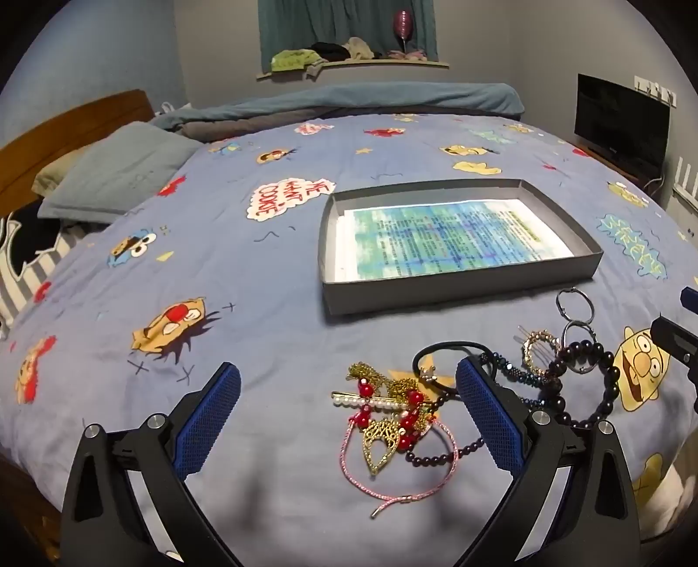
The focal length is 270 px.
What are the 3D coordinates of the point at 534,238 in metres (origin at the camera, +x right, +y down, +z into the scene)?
(0.228, -0.061, 0.268)

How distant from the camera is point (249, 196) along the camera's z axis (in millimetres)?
451

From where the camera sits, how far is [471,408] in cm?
8.7

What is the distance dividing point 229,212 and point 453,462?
1.488 ft

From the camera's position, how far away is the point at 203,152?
0.80m

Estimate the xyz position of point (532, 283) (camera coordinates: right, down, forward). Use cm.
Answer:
(16.8, -0.4, 20.5)

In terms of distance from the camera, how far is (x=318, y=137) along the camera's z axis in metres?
0.74

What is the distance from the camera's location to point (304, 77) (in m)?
1.67

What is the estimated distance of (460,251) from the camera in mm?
270

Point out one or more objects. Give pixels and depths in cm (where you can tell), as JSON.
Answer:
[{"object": "grey box", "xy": [457, 287], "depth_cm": 20.6}, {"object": "pink string bracelet", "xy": [392, 483]}, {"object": "pearl hair pin", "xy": [370, 401], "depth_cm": 16.5}, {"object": "printed paper", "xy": [449, 238], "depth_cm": 29.0}, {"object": "bed", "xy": [262, 305], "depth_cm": 25.3}, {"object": "gold necklace", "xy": [380, 441]}]

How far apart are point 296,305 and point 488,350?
17.0 centimetres

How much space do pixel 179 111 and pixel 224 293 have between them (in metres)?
1.30

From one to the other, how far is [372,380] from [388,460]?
0.06 meters

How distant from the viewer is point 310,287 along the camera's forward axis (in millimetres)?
263

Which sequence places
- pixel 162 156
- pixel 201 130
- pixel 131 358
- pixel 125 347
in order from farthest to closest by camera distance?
pixel 201 130 > pixel 162 156 > pixel 125 347 > pixel 131 358

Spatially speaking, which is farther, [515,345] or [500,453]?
[515,345]

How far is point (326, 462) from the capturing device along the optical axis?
5.70 inches

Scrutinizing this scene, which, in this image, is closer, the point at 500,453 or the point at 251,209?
the point at 500,453
